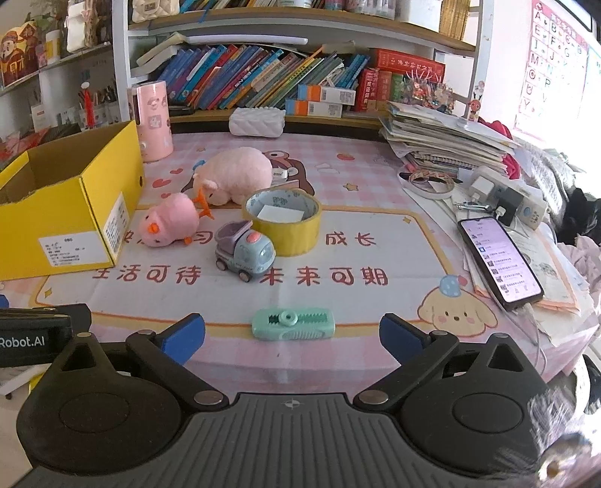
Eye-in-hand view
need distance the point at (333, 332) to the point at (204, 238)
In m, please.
0.190m.
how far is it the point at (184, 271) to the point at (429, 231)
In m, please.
0.322m.
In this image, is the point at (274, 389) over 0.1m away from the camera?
Yes.
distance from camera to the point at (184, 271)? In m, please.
0.281m.
